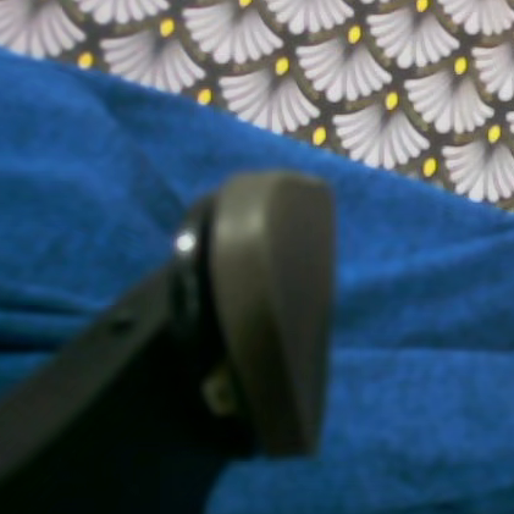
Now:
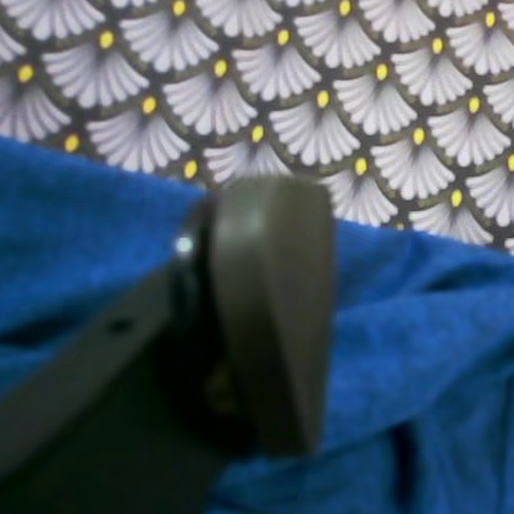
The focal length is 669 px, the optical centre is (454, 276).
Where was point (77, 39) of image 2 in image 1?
[328, 34]
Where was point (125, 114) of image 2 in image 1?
[368, 108]
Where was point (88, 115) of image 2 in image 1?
[335, 108]
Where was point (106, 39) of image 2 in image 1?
[354, 34]
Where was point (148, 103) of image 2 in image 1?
[390, 98]
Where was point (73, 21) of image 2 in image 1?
[326, 16]
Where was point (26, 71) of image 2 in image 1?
[283, 63]
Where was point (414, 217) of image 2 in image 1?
out of view
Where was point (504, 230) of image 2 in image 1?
out of view
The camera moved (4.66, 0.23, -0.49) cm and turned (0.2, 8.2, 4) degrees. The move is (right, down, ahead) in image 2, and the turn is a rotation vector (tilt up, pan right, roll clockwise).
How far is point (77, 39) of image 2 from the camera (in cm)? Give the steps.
In image 1: (328, 34)
Lens distortion: small
Corrected for the turn = (328, 34) rotated by (-0.2, -8.2, -4) degrees = (208, 40)
Shift in x = 208 − 77 = 131 px
Pixels from centre = 208 − 454 = -246 px
Depth = (focal length × move right − pixels from centre × move ahead) / shift = (669 × 4.66 − (-246) × (-0.49)) / 131 = (3117.54 − 120.54) / 131 = 2997 / 131 = 22.9 cm
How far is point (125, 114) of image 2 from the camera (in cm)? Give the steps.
In image 1: (368, 108)
Lens distortion: small
Corrected for the turn = (368, 108) rotated by (-0.2, -8.2, -4) degrees = (256, 115)
Shift in x = 256 − 125 = 131 px
Pixels from centre = 256 − 454 = -198 px
Depth = (focal length × move right − pixels from centre × move ahead) / shift = (669 × 4.66 − (-198) × (-0.49)) / 131 = (3117.54 − 97.02) / 131 = 3020.52 / 131 = 23.1 cm
